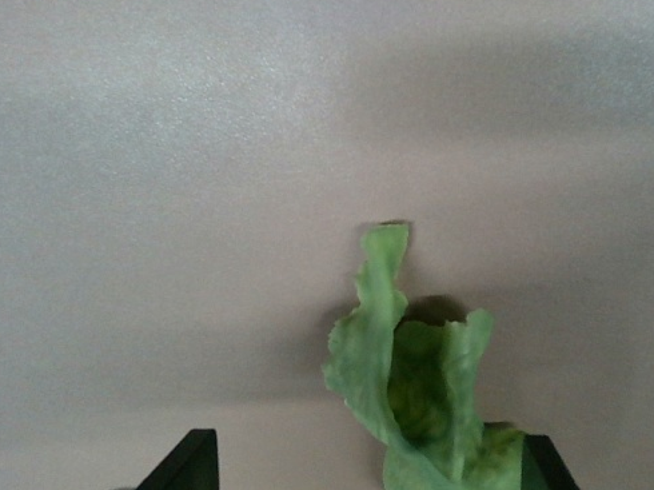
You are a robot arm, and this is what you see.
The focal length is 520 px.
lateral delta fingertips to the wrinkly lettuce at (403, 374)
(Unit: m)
0.010 m to the right
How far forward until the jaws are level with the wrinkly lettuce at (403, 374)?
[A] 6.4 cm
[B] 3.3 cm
B
